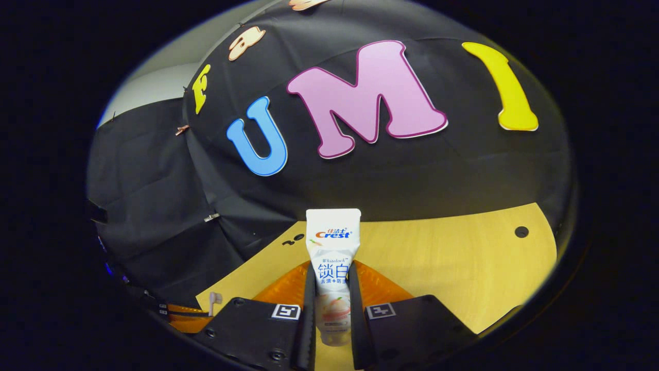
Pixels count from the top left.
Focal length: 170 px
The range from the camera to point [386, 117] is 34.7 cm.
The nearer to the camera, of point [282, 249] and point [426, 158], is point [426, 158].
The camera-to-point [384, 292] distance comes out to 8.1 cm.
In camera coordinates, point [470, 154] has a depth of 29.4 cm.
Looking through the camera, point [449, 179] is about 36.3 cm away.
